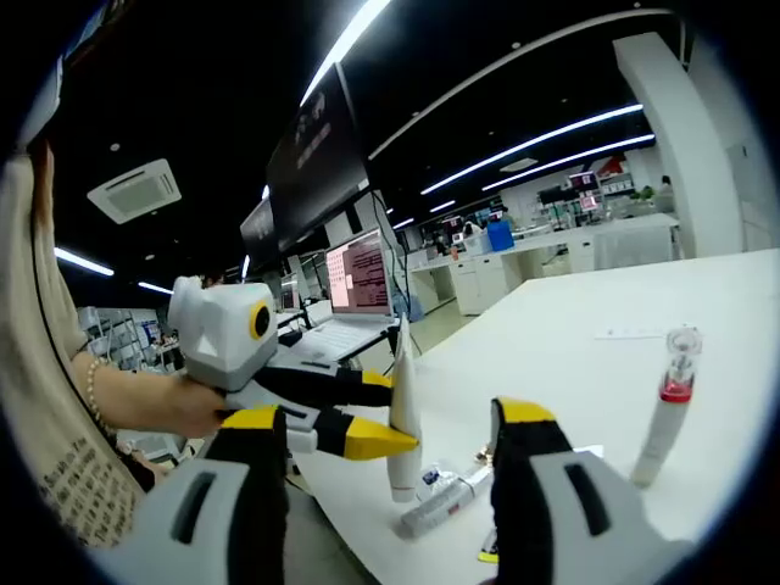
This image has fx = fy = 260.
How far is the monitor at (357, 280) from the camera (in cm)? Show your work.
Real size ≈ 21.7 cm
Edge pixels: (352, 237), (362, 313)
Size in pixels = √((362 - 352)² + (313 - 237)²) = 77 px
Distance from the camera = focal length · real size / size in pixels = 260 · 21.7 / 77 = 73.3 cm
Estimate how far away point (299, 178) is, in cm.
64.1
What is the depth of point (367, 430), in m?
0.146
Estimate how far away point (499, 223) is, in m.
2.674
